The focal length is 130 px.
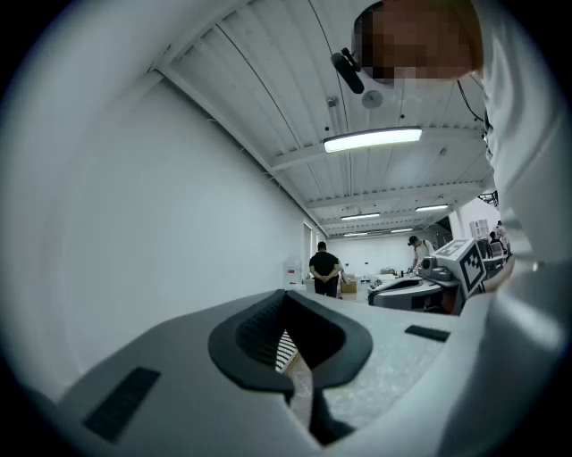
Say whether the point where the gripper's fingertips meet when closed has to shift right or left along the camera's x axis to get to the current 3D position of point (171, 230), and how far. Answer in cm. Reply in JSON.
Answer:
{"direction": "left", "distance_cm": 101.9}

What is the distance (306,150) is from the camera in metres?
2.192

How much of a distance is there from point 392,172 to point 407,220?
2.934 metres

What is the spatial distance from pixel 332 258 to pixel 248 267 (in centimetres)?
202.1

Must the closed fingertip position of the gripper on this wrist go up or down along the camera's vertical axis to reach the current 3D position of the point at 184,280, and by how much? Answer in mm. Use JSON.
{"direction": "down", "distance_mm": 455}

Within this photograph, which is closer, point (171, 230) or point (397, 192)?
point (171, 230)

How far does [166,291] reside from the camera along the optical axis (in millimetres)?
851

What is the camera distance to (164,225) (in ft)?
3.020

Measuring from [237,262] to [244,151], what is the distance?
1783 millimetres

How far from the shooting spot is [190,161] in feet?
3.851

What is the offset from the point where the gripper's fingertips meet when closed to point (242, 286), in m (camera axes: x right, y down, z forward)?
(-0.602, 0.770, 1.606)

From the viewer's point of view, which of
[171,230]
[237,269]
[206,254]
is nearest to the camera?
[171,230]

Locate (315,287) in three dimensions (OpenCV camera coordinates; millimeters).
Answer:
(718, 1476, 3017)

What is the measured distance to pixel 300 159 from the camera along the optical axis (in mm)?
2215

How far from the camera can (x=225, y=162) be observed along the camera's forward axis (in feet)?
5.441

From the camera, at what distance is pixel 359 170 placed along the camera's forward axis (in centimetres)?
277.1

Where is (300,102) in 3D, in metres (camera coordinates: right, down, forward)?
(0.199, -1.671, 1.419)

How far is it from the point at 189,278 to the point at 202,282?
0.154m

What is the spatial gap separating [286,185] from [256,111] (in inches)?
67.75

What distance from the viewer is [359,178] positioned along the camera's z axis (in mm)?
3064

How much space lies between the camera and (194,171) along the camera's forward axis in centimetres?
122.0

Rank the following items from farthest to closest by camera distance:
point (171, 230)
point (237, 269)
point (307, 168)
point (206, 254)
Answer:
1. point (307, 168)
2. point (237, 269)
3. point (206, 254)
4. point (171, 230)

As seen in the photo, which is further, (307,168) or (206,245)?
(307,168)

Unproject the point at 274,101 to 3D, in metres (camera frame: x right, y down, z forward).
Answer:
(-0.147, -1.663, 1.399)

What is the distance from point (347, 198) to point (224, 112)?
3733 millimetres

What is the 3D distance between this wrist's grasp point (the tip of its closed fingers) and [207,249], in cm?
150.6

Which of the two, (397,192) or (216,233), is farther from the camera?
(397,192)
